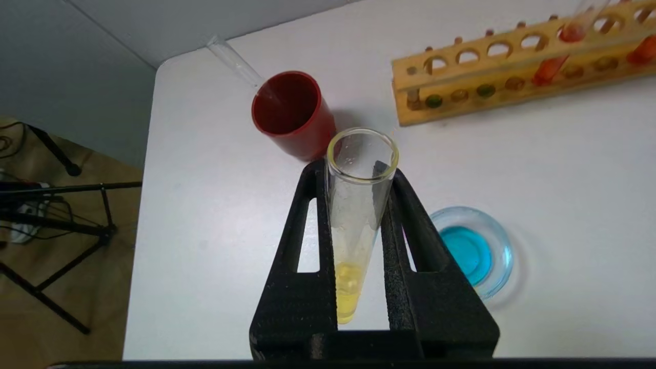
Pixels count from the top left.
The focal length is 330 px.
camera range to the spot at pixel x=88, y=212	1.59m
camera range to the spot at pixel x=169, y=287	0.44m
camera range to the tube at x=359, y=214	0.11m
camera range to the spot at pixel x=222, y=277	0.42m
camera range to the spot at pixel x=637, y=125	0.34m
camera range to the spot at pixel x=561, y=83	0.36m
